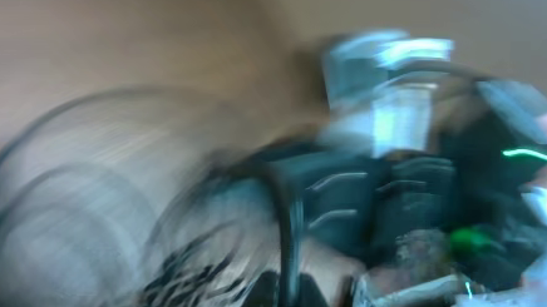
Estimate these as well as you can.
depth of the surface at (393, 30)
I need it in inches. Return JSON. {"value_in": 33.5}
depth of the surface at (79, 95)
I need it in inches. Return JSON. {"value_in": 14.1}
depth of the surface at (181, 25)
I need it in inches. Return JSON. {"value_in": 21.7}
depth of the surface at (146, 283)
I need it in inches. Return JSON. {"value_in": 13.3}
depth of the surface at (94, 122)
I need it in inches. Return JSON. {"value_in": 14.2}
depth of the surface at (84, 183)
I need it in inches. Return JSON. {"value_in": 12.9}
